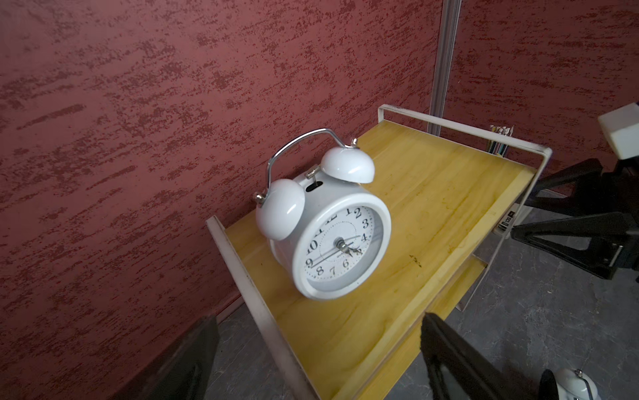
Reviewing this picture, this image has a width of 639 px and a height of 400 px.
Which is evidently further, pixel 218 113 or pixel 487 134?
pixel 218 113

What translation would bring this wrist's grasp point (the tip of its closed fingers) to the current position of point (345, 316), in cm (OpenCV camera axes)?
(2.2, 3.5, 7.9)

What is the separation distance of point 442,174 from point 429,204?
4.7cm

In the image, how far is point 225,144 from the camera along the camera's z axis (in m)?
0.400

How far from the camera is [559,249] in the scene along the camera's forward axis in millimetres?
232

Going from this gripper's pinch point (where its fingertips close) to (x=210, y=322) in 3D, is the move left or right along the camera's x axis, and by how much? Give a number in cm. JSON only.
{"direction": "left", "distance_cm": 4.3}

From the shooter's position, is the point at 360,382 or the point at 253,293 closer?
the point at 360,382

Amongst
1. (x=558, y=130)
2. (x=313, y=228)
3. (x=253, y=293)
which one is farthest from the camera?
(x=558, y=130)

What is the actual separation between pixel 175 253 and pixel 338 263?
0.396 metres

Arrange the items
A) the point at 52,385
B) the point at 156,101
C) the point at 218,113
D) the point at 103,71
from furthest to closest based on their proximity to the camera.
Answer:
1. the point at 52,385
2. the point at 218,113
3. the point at 156,101
4. the point at 103,71

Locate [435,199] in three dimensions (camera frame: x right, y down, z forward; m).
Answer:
(0.122, 0.002, 0.231)

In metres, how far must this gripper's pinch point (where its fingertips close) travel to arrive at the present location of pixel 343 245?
0.067

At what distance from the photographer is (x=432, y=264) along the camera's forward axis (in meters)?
0.187

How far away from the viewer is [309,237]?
0.129m

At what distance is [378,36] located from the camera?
51.0 centimetres

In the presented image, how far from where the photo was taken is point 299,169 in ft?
1.756

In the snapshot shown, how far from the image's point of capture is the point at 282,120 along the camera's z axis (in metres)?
0.450

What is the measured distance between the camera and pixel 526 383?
367 millimetres

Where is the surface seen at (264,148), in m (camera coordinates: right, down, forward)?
(-0.107, -0.093, 0.452)

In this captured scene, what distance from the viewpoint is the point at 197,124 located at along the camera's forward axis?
1.175ft

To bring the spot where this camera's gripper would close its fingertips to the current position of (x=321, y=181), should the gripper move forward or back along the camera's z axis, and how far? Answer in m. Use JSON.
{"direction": "forward", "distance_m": 0.054}

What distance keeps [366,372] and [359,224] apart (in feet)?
0.298

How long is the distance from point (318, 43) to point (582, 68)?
585 millimetres

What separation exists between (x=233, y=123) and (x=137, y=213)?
0.678 ft

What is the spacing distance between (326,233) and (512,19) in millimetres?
735

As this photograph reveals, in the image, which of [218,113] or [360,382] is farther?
[218,113]

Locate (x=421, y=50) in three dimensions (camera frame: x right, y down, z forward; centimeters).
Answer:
(29.2, -38.5, 62.6)
